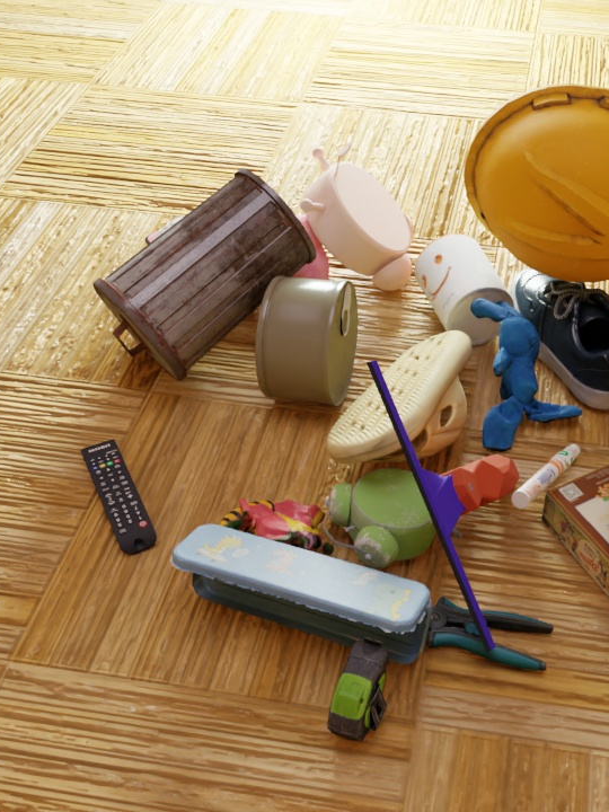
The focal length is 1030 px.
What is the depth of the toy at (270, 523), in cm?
91.4
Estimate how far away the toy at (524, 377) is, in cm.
105.2
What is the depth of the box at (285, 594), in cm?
82.5
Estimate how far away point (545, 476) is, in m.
0.945
